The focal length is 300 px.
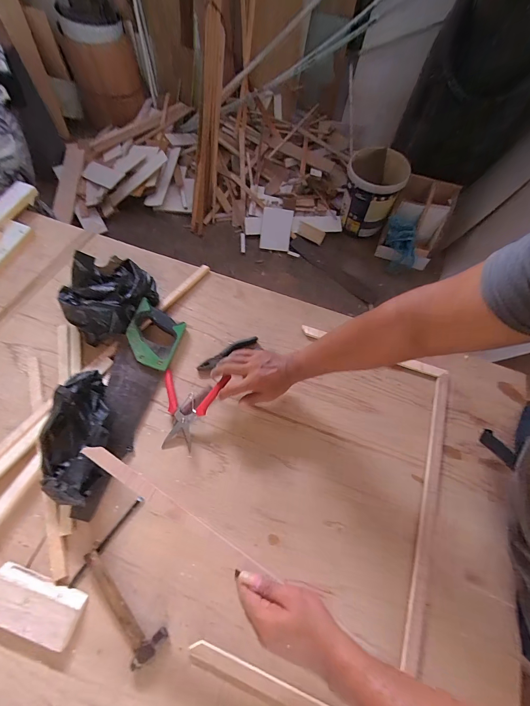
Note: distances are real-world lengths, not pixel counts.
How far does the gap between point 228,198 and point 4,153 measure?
1052 millimetres

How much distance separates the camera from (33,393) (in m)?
0.63

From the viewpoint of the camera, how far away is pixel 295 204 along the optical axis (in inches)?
66.61

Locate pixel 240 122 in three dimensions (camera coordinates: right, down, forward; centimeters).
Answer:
(-13.7, -130.0, 171.5)

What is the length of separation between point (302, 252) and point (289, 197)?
0.32 m

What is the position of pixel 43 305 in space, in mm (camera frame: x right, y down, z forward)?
(-521, -112, 716)

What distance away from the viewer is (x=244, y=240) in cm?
167.0

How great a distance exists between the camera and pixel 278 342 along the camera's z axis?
2.276 feet

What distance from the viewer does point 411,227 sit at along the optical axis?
151.1 cm

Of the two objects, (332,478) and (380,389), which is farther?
(380,389)

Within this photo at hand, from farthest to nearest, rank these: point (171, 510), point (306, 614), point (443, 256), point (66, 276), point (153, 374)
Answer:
point (443, 256) > point (66, 276) > point (153, 374) > point (171, 510) > point (306, 614)

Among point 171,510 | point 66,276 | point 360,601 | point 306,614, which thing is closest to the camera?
point 306,614

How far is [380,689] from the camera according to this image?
12.10 inches

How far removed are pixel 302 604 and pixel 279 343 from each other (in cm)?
45.9

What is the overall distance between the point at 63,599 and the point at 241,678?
30.3 cm

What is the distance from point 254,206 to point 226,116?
533 millimetres

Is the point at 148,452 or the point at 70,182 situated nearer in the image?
the point at 148,452

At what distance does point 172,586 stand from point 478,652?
1.604ft

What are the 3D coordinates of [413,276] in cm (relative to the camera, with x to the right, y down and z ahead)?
(78.8, -40.8, 161.5)

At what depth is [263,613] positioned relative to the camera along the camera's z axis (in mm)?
365

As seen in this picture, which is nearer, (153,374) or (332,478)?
(332,478)

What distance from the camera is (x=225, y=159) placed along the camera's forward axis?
1687 millimetres

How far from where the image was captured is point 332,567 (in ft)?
1.72
